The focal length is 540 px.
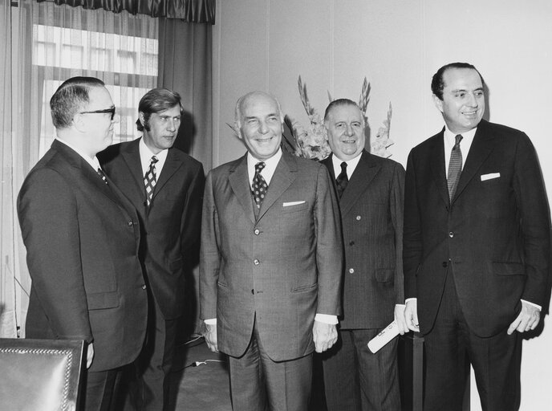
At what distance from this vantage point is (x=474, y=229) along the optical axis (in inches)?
81.8

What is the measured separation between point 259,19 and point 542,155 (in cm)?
308

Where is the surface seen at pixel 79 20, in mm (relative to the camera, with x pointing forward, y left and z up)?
(4777, 1740, 1633)

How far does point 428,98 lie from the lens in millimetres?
2936

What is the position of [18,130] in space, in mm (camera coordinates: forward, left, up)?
(4543, 2167, 630)

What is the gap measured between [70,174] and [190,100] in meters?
3.49

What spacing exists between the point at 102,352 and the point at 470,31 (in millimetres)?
2219

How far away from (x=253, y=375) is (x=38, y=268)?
0.93 meters

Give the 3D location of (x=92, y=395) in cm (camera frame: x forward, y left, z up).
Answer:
(188, 64, -66)

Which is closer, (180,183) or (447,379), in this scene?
(447,379)

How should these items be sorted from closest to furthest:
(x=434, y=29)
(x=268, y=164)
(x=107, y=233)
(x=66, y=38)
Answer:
(x=107, y=233), (x=268, y=164), (x=434, y=29), (x=66, y=38)

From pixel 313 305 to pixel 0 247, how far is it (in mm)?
3350

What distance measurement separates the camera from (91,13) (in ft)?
15.8

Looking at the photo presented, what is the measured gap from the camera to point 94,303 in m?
1.85

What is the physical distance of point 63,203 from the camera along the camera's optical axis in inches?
69.9

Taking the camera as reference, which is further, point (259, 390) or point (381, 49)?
point (381, 49)

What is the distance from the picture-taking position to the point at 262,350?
2129mm

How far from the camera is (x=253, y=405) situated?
7.11 feet

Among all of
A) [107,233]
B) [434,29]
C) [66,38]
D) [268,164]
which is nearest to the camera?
[107,233]

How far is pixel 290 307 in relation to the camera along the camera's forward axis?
2109 millimetres

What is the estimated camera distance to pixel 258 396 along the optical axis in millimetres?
2178

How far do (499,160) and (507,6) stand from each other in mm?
891
